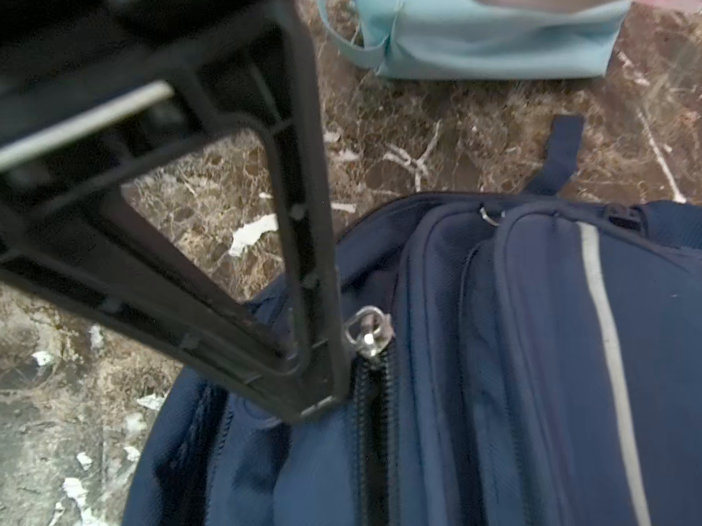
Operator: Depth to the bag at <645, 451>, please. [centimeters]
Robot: Around 14.3 centimeters
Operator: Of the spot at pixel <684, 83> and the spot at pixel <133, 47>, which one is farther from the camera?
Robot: The spot at pixel <684, 83>
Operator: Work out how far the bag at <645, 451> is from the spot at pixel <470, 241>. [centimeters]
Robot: Around 9.2 centimeters
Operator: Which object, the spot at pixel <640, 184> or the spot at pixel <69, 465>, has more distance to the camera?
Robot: The spot at pixel <640, 184>
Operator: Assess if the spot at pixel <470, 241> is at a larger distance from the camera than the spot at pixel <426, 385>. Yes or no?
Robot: Yes
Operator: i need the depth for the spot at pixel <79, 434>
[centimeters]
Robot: Around 24.4 centimeters
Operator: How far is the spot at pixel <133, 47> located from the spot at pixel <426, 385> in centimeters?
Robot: Around 9.5 centimeters
